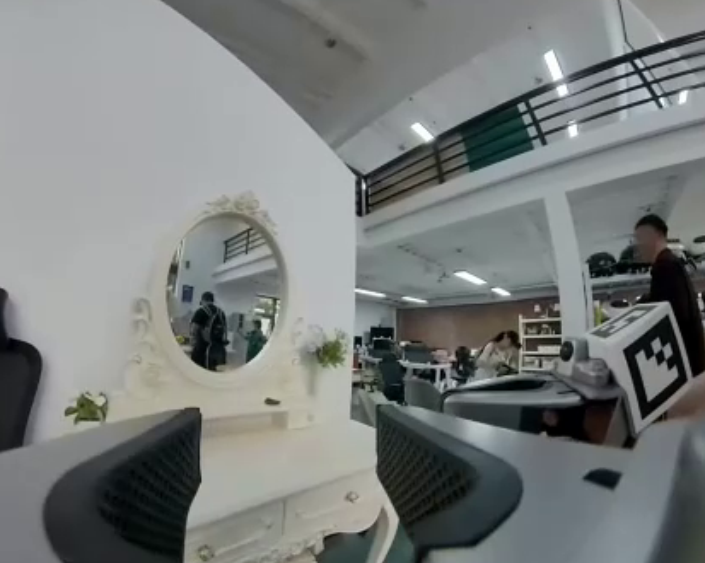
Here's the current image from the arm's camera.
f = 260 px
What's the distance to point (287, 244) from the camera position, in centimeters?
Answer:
Approx. 101.8 cm.
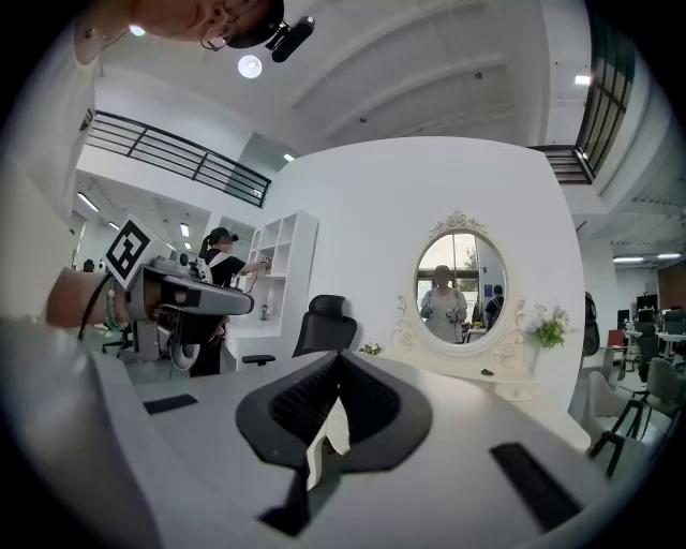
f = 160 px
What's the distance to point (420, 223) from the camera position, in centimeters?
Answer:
Approx. 90.9 cm.
